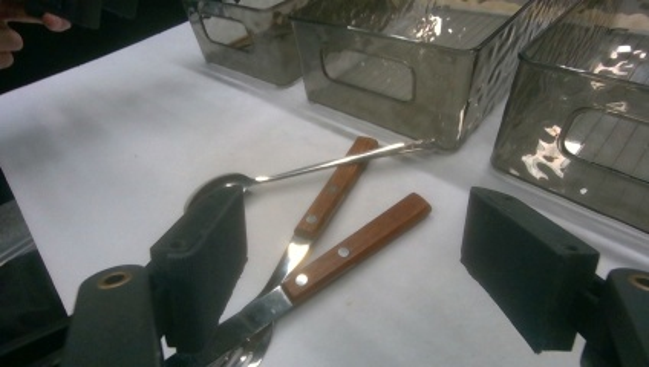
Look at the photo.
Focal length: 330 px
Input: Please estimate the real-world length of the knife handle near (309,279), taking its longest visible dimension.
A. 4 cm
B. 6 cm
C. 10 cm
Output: C.
